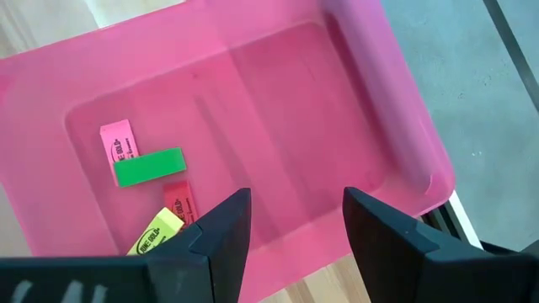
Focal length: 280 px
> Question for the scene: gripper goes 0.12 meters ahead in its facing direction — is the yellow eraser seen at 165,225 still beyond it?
No.
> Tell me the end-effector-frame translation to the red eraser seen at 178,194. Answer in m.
The TCP reaches the red eraser seen at 178,194 after a tool-frame translation of 0.087 meters to the left, 0.053 meters down and 0.097 meters forward.
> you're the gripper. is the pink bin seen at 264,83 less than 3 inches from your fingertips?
No.
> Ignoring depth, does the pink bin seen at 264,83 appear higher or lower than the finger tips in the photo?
The pink bin seen at 264,83 is higher in the photo.
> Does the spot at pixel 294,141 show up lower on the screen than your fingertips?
No.
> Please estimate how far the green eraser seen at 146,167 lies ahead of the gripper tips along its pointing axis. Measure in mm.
Roughly 96 millimeters.
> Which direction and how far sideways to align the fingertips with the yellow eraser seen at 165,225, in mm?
94 millimeters to the left, more or less.
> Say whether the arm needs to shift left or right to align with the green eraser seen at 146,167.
left
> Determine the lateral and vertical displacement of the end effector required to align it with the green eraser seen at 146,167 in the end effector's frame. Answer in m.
Go 0.108 meters to the left and 0.029 meters down.
